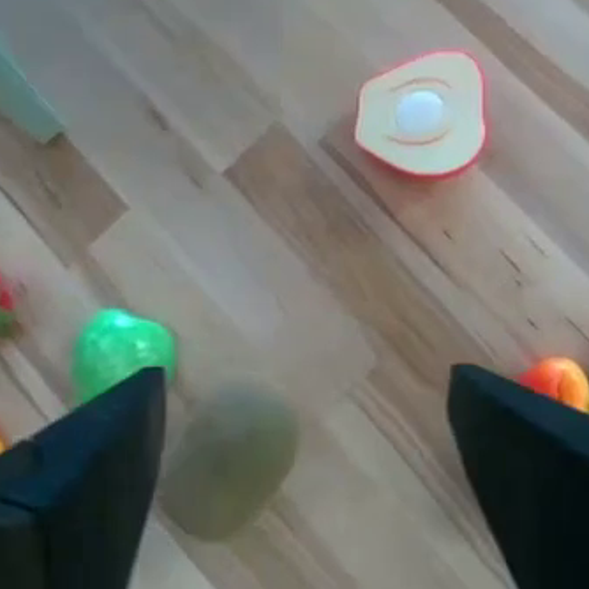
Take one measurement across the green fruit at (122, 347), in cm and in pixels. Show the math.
Real size ≈ 4.8 cm
Edge pixels: (71, 361), (173, 335)
Size in the image = sqrt((173 - 71)^2 + (361 - 335)^2) = 105 px
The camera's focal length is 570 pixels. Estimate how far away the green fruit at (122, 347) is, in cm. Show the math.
Distance from the camera = focal length * real size / size in the image = 570 * 4.8 / 105 = 26.1 cm
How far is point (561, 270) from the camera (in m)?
0.26
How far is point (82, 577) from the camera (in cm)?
6.8
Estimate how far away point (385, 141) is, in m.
0.25
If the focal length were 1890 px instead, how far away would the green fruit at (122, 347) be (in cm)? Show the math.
Distance from the camera = focal length * real size / size in the image = 1890 * 4.8 / 105 = 86.4 cm
